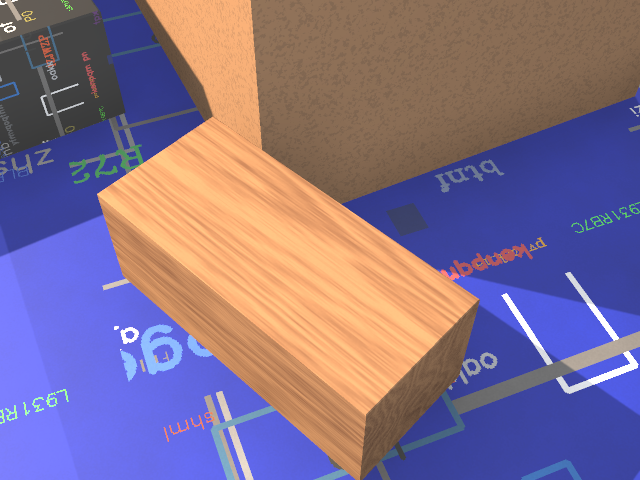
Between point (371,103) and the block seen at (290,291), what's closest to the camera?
The block seen at (290,291).

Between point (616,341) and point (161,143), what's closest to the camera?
Point (616,341).

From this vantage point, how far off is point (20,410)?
291 mm.

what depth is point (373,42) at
293 mm.

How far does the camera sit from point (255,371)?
282 mm.

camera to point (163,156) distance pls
302 mm.

